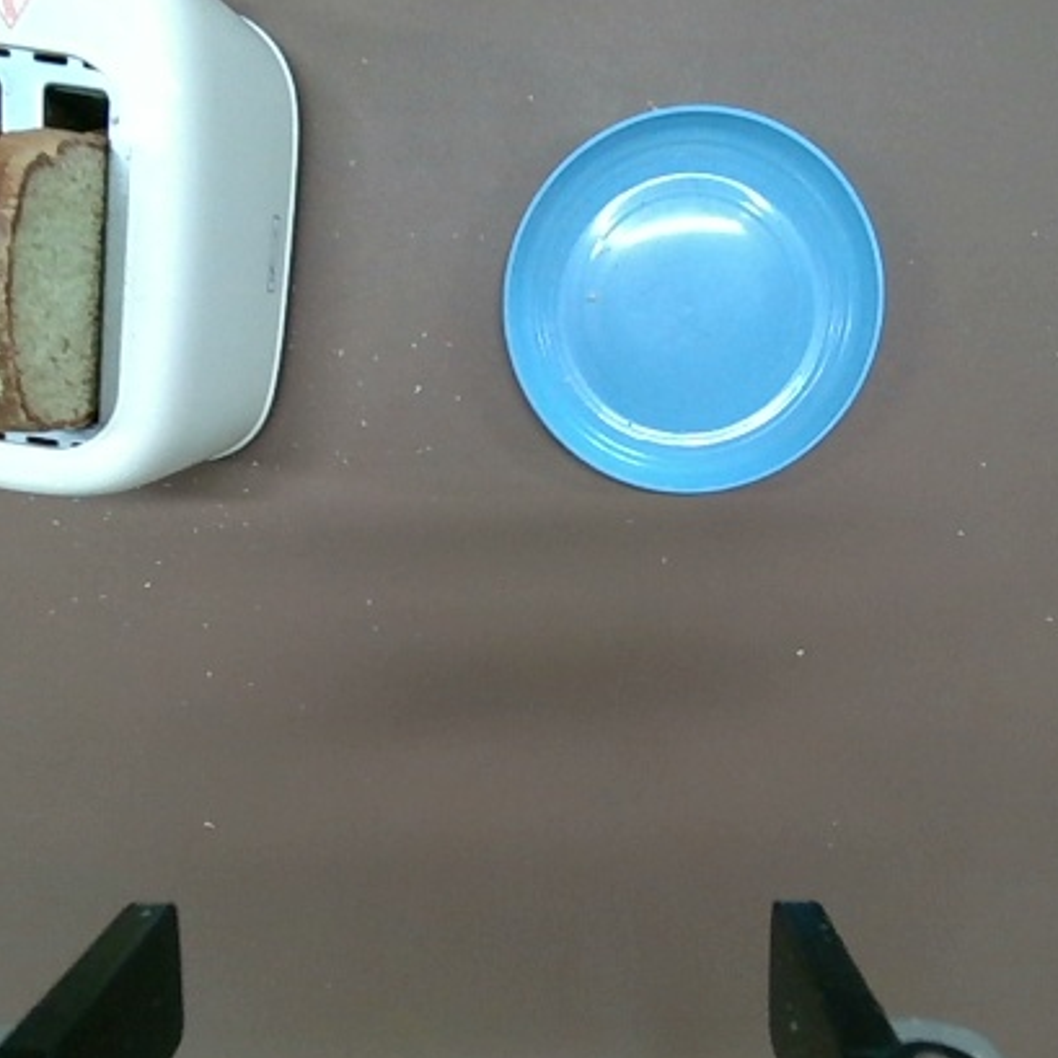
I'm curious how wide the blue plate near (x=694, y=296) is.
The blue plate near (x=694, y=296): about 0.198m.
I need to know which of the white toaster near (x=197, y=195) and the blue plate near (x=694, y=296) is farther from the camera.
The blue plate is farther.
